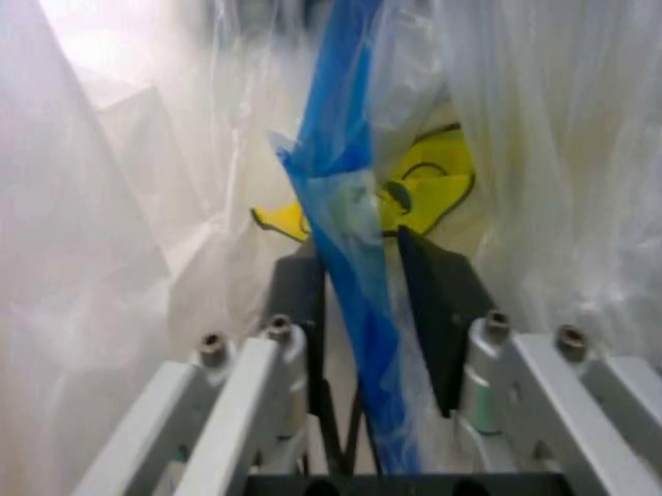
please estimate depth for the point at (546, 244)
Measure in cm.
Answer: Roughly 14.4 cm from the viewpoint.
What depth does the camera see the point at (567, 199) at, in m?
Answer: It's about 0.137 m away.
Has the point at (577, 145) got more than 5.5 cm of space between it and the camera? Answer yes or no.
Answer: yes
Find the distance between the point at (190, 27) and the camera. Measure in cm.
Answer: Approximately 15.8 cm.
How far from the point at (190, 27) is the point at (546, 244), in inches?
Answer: About 7.0 in.
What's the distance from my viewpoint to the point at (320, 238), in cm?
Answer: The depth is 11.9 cm.
